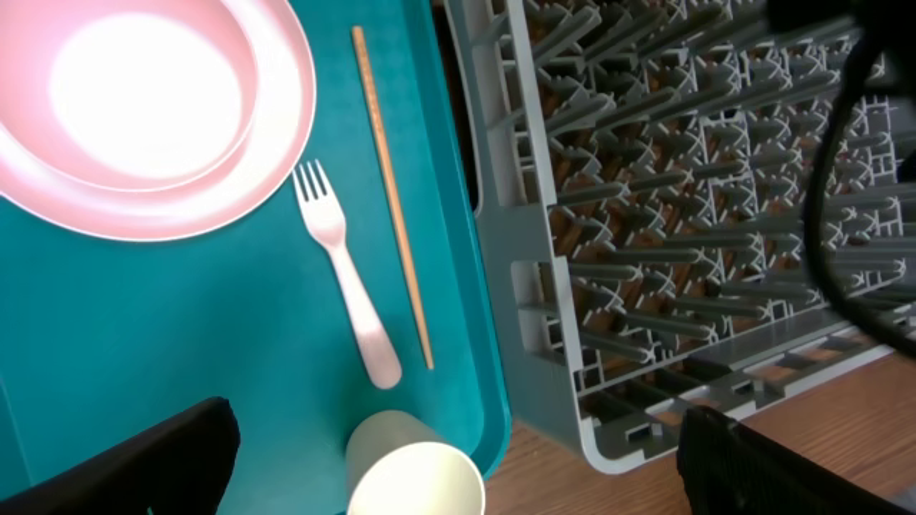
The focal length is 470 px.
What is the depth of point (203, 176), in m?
0.278
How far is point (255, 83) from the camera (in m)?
0.284
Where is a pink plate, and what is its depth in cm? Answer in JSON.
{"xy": [189, 208], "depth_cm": 27.4}
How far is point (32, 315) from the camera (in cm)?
25.4
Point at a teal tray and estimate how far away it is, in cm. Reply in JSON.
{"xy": [148, 328], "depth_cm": 27.3}
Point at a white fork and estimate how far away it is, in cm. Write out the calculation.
Position in the image: (319, 206)
Edge pixels: (303, 166), (391, 386)
Size in pixels = √((391 - 303)² + (386 - 166)²) = 237 px
Physical size ≈ 15.8 cm
Depth = focal length × physical size / size in pixels = 470 × 15.8 / 237 = 31.3 cm
